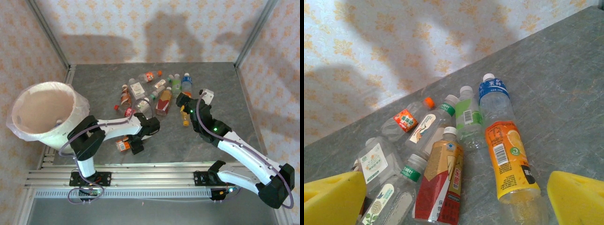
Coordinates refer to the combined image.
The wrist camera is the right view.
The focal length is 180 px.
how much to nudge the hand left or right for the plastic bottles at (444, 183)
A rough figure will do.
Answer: Left 2 centimeters
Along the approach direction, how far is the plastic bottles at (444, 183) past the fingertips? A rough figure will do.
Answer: 15 centimeters
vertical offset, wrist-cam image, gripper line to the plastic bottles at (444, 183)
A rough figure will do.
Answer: Down 17 centimeters
